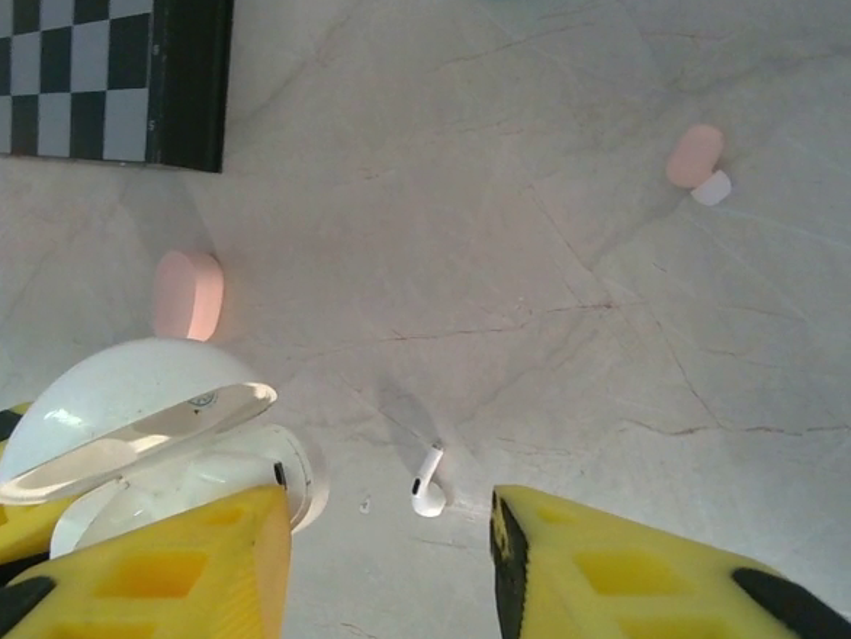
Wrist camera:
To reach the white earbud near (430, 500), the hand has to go right.
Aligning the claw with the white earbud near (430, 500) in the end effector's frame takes 21 millimeters right and 127 millimeters down.
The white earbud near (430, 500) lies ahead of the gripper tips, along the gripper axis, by 128 millimeters.
